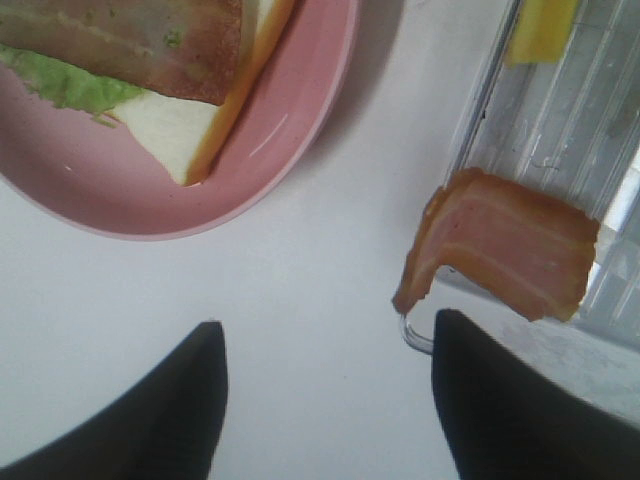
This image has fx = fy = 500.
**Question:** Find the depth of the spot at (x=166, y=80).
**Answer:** Approximately 7.7 in

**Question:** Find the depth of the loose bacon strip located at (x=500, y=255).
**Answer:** Approximately 7.6 in

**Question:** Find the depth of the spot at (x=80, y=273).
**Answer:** Approximately 10.9 in

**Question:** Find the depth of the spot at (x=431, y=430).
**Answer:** Approximately 9.6 in

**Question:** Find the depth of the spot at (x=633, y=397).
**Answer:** Approximately 8.4 in

